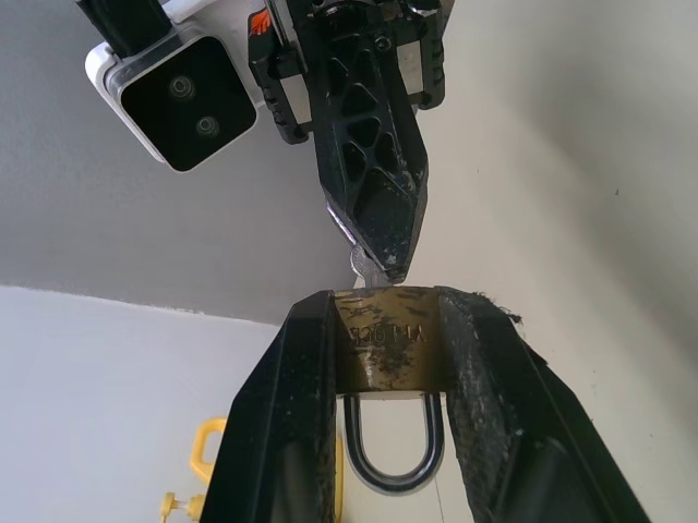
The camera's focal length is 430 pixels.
[request] How far does the camera sit from pixel (536, 245) (millimeters)?
[reply] 251
[request] Is a small silver key in the frame?
[reply] Yes
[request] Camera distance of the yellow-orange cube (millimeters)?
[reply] Can't see any yellow-orange cube
[request] Please report the distance between the lens and pixel (70, 284). Report lengths in millimeters.
[reply] 787
